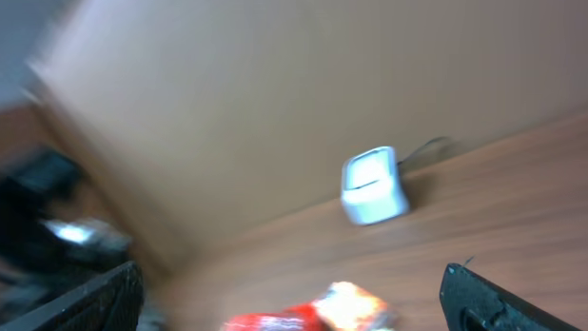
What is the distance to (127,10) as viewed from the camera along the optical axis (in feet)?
2.400

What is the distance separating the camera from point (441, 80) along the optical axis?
538 mm

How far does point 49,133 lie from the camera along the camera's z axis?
0.993 metres

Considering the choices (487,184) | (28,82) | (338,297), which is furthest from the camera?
(28,82)

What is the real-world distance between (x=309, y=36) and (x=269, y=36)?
8.7 cm

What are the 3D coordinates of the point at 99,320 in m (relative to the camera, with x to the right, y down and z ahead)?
(-0.047, 0.037, 0.074)

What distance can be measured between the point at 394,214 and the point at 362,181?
3.01 inches

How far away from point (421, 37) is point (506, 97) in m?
0.174

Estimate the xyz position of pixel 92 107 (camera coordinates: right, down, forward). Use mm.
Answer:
(-629, -183, 955)

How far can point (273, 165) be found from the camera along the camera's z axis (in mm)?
780

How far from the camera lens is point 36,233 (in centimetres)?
35.9

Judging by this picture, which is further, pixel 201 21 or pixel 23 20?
pixel 23 20

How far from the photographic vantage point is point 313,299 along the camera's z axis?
0.455 meters

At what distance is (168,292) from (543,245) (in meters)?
0.839

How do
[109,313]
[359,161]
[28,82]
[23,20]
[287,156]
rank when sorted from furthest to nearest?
1. [28,82]
2. [23,20]
3. [287,156]
4. [359,161]
5. [109,313]

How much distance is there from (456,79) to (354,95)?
181 millimetres

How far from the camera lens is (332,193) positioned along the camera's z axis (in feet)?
2.464

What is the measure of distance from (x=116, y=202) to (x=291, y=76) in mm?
762

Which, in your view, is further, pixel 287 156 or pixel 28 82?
pixel 28 82

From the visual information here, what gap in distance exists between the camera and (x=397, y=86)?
0.572 m

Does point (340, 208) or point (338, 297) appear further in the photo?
point (340, 208)

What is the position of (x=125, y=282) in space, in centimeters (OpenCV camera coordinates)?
(-4.6, 3.2, 8.4)

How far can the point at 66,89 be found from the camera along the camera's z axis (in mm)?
968
